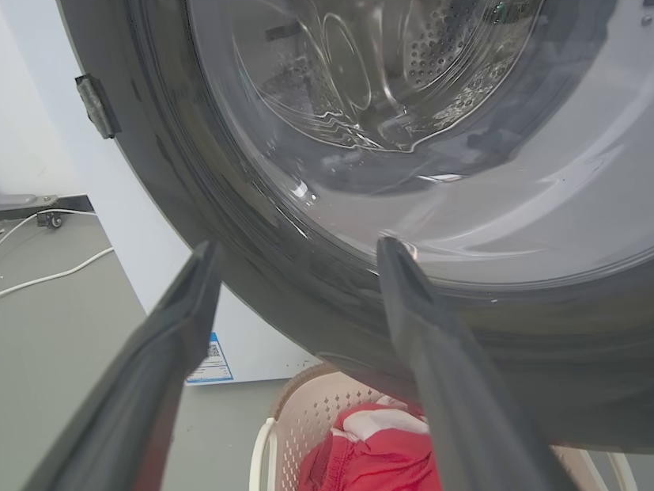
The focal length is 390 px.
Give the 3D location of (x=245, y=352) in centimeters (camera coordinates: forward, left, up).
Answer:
(52.0, 10.9, -14.1)

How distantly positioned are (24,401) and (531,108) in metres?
0.817

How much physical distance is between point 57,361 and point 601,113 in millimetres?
858

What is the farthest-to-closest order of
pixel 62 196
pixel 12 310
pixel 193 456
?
pixel 62 196 > pixel 12 310 > pixel 193 456

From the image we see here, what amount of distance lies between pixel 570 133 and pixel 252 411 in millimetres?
521

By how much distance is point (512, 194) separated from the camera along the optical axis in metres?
0.400

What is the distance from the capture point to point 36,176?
978mm

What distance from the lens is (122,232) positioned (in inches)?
15.38

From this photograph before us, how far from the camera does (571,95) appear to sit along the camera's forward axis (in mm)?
343

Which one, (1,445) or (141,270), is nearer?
(141,270)

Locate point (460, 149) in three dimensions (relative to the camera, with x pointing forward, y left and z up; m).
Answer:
(0.382, -0.131, 0.095)

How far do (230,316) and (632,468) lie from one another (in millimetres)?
516

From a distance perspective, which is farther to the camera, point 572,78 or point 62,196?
point 62,196

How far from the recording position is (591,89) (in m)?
0.339

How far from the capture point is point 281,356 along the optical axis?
0.528m

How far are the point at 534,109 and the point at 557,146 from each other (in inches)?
1.83

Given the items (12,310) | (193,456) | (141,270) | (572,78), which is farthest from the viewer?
(12,310)

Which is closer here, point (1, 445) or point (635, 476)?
point (635, 476)

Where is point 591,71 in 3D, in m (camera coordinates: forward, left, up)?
(0.330, -0.232, 0.152)

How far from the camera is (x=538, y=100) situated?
348mm

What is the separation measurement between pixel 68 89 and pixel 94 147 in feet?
0.170

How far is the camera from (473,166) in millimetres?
382

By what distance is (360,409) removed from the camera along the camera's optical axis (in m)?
0.458
